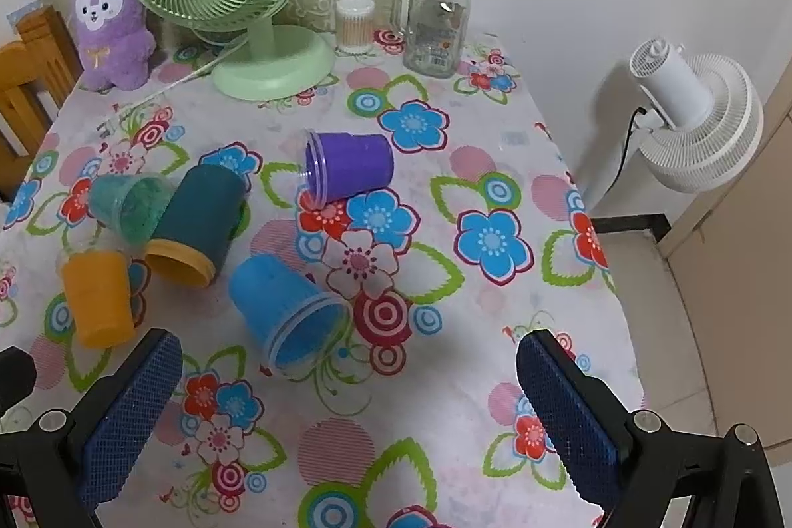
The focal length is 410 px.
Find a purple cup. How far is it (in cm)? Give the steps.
Location: (342, 166)
Edges: (347, 197), (350, 134)
Size in pixels = sqrt((350 - 347)**2 + (197 - 134)**2) = 63 px
Actual size ~ 5.9 cm
Distance from the camera = focal length * actual size / size in pixels = 410 * 5.9 / 63 = 38.4 cm
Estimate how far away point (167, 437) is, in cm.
27.8
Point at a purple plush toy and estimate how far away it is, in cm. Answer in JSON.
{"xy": [116, 45], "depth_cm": 48.3}
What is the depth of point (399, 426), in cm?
28.7
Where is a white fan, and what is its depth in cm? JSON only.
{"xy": [697, 148], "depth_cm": 49.8}
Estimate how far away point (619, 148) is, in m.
0.660
